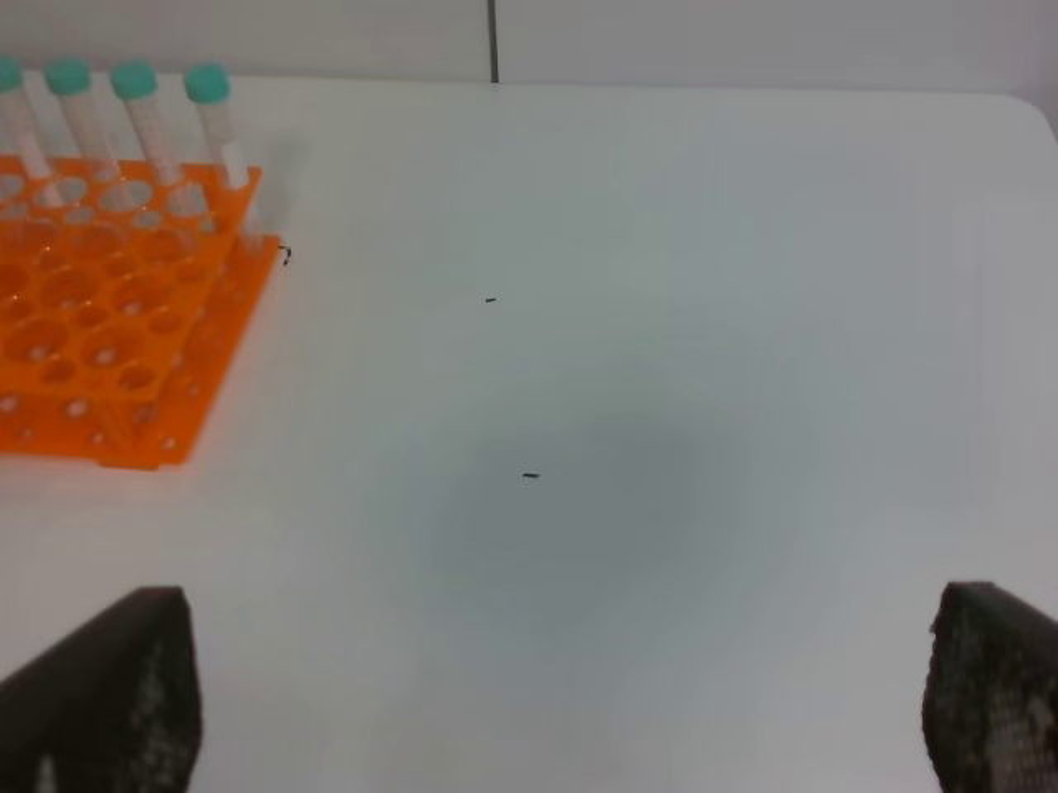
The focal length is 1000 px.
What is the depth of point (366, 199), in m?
0.602
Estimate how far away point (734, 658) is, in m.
0.410
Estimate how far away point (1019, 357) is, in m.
0.523
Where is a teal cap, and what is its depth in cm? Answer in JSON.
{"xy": [68, 75], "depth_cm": 48.0}
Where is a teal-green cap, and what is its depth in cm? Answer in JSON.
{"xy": [207, 86], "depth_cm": 48.0}
